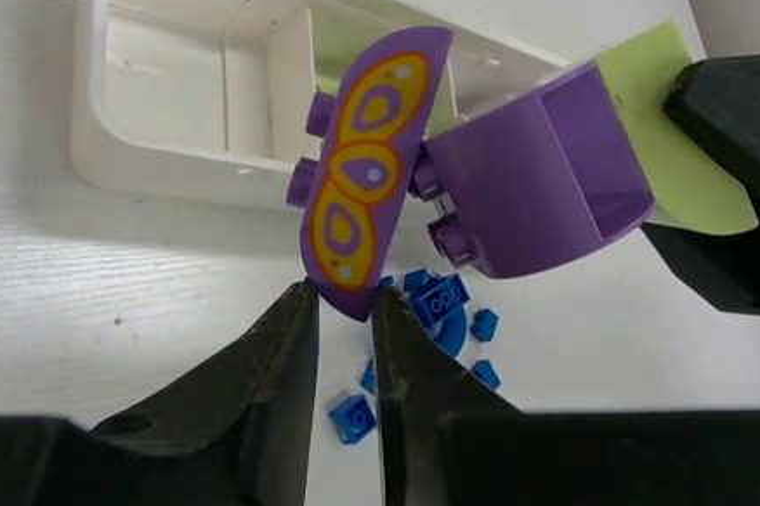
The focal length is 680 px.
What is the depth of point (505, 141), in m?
0.124
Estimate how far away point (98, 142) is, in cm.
21.9
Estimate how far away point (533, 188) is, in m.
0.125
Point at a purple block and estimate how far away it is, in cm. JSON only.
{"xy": [542, 177], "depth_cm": 12.4}
